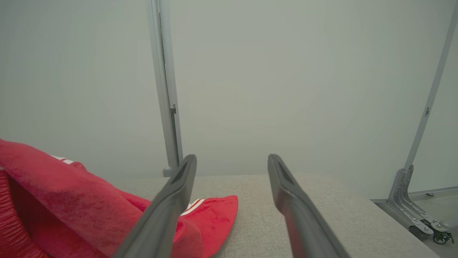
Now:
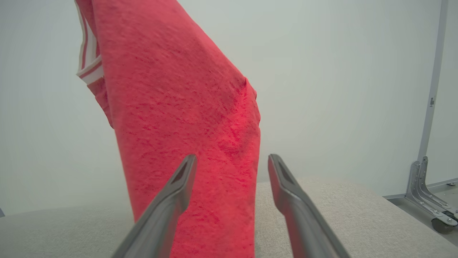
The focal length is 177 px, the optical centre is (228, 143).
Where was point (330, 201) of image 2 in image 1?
[320, 201]
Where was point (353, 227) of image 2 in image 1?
[343, 231]
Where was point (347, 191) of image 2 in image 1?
[338, 192]
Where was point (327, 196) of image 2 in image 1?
[317, 196]
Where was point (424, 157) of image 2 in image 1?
[410, 166]
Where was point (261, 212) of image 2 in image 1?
[247, 207]
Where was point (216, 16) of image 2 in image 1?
out of view
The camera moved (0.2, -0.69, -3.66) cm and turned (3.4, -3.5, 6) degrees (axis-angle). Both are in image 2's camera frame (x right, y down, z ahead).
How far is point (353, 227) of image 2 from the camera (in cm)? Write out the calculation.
In image 1: (343, 231)
Lens distortion: small
Corrected for the turn = (343, 231) rotated by (-3.4, 3.5, -6) degrees = (373, 235)
Shift in x = 373 - 353 = 20 px
Pixels from centre = 373 - 228 = 145 px
Depth = (focal length * move right - pixels from centre * move ahead) / shift = (177 * 0.2 - 145 * (-3.66)) / 20 = (35.4 - (-530.7)) / 20 = 566.1 / 20 = 28.3 cm
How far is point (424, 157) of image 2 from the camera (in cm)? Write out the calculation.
In image 1: (410, 166)
Lens distortion: too large to triangulate
Depth: about 65.3 cm
